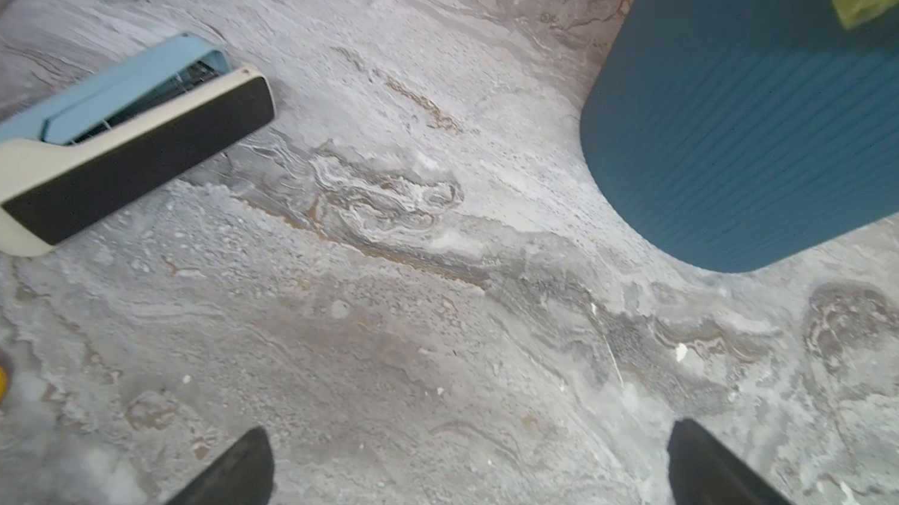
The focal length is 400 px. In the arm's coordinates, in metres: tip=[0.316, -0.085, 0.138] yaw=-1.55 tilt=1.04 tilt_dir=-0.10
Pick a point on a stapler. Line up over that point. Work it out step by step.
Stapler: pixel (33, 181)
Where the gripper would land: (414, 471)
Gap right in the picture ≈ -0.189 m
Gap up in the picture ≈ 0.107 m
Picture right, in the arm's axes = (cos(yaw), sin(yaw)) = (cos(-1.55), sin(-1.55)) = (0.021, -1.000)
Picture up, in the arm's axes = (-sin(yaw), cos(yaw)) = (1.000, 0.021)
Move = gap right × picture right + gap up × picture up = -0.189 × (0.021, -1.000) + 0.107 × (1.000, 0.021) = (0.103, 0.191) m
New position = tip + move = (0.316, -0.085) + (0.103, 0.191) = (0.419, 0.106) m
Distance to move = √(0.103² + 0.191²) = 0.217 m
Lined up already (within 0.02 m)? 0.217 ≥ 0.02, so no
